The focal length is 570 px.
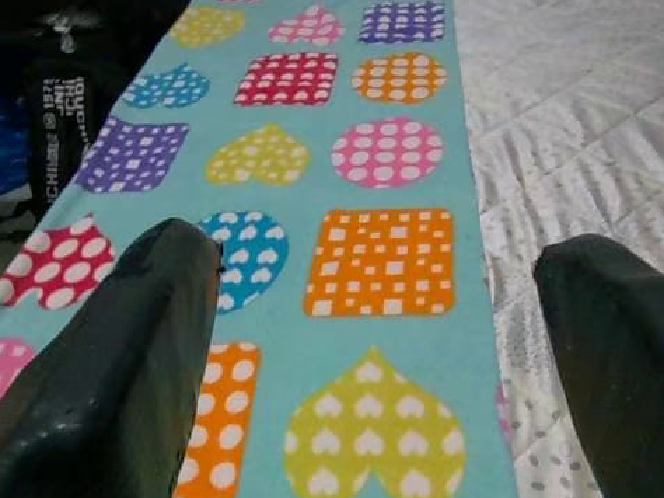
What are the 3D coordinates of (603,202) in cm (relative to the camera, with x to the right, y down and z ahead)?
(27.3, -4.7, 56.7)

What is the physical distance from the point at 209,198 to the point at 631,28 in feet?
2.15

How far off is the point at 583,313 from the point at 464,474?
13.47 inches

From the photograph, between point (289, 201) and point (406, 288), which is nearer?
point (406, 288)

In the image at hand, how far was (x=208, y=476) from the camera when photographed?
413 mm

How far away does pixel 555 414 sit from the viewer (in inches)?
16.48

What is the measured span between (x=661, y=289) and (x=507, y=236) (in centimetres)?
49.3

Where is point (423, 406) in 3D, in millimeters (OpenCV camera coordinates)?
(69, 118, 433)

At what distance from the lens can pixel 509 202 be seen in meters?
0.58

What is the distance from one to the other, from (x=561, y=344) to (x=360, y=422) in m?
0.35

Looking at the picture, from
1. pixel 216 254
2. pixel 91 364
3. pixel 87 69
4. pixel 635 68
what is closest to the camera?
pixel 91 364

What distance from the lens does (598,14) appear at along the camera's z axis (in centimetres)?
85.3

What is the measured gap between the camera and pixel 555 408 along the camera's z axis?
421 millimetres

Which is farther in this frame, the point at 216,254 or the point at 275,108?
the point at 275,108

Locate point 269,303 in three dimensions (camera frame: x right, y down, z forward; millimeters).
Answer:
(-57, 50, 525)

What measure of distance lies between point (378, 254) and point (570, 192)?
21.3 cm

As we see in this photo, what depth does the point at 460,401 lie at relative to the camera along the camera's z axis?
1.416ft

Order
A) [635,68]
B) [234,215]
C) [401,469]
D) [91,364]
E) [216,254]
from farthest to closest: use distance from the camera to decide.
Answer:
[635,68] > [234,215] > [401,469] > [216,254] > [91,364]

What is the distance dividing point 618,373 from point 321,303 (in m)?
0.45

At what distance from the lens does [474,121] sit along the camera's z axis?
0.69 m

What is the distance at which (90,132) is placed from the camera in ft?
3.59

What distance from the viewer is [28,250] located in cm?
60.2

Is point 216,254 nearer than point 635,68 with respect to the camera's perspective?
Yes
